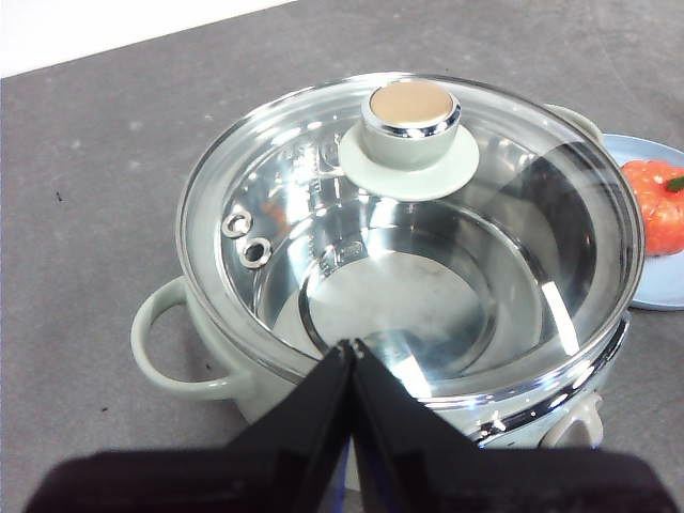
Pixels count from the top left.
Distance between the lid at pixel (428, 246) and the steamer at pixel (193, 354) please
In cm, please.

It comes to 19.5 cm.

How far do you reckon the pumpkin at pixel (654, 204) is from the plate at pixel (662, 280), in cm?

Around 6.2 cm.

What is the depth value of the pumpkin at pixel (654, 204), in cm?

Depth: 37.1 cm.

